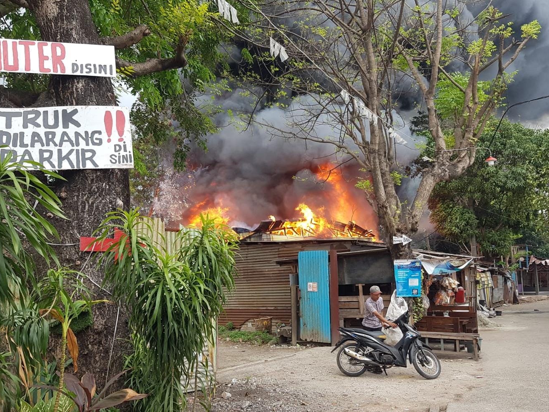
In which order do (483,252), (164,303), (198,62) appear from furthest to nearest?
(483,252) → (198,62) → (164,303)

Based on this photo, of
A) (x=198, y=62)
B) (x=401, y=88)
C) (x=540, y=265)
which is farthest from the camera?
(x=540, y=265)

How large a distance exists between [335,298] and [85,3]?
34.6 ft

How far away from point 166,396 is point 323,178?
85.1ft

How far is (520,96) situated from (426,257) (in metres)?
39.2

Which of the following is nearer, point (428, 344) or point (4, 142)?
point (4, 142)

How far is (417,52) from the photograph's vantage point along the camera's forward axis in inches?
616

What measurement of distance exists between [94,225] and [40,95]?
2192 mm

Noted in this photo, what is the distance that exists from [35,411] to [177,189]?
1103 inches

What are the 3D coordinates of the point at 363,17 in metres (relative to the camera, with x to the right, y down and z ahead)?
(2.36, -4.97, 13.33)

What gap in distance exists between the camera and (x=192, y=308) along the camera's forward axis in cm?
461

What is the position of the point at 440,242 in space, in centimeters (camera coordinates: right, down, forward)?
(1143, 252, 3469)

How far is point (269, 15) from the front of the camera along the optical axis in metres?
13.4

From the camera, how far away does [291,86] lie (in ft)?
52.5

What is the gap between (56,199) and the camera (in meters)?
3.63

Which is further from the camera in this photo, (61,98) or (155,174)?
(155,174)

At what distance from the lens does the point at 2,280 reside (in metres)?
3.22

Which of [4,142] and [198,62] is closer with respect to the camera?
[4,142]

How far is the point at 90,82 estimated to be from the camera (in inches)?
218

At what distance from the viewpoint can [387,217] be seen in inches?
503

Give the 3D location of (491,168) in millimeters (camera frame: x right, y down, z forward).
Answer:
(11956, -2060, 27780)

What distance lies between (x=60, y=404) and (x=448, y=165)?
1165 centimetres

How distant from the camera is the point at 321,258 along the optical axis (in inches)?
575
